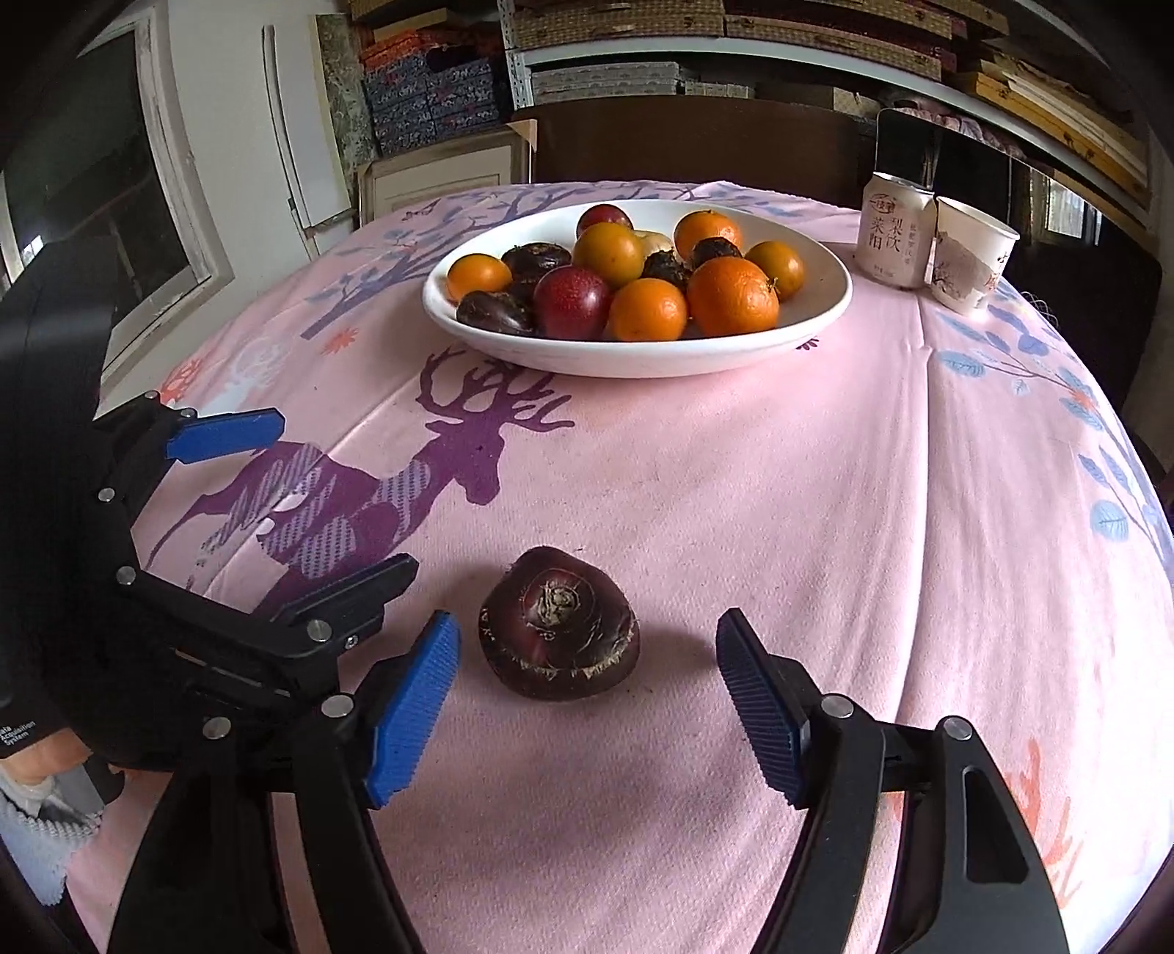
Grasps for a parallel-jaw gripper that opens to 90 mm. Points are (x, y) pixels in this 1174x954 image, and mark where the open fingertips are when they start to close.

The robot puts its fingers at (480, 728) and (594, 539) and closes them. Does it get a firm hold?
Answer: Yes

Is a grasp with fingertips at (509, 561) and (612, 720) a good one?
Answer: Yes

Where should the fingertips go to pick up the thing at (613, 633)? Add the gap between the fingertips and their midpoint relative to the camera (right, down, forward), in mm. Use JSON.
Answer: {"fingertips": [[458, 679], [663, 598]], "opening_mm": 63, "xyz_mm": [-8, 39, 122]}

